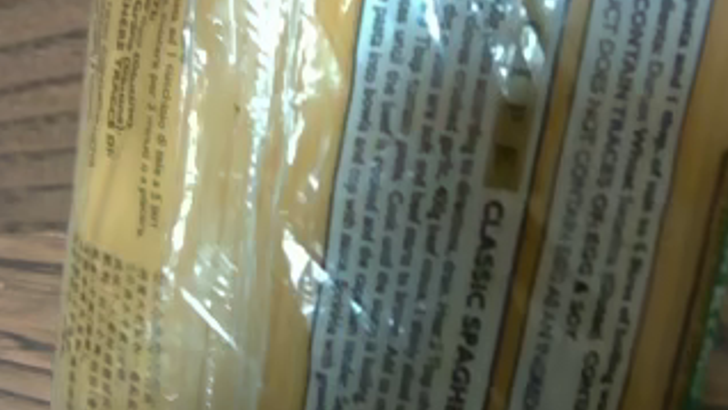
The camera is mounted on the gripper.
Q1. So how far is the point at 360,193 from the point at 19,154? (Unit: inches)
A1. My estimate is 3.7 inches.

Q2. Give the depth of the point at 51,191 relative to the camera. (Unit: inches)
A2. Close to 5.2 inches.

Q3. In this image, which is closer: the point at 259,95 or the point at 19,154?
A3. The point at 259,95 is in front.

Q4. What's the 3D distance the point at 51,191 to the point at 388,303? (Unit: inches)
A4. Just about 3.5 inches.

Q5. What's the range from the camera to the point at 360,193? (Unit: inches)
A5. The point at 360,193 sits about 2.5 inches away.

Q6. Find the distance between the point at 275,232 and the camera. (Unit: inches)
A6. It's about 2.6 inches away.

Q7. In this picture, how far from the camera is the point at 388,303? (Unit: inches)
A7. About 2.5 inches from the camera.

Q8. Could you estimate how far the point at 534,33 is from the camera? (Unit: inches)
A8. Approximately 2.4 inches.

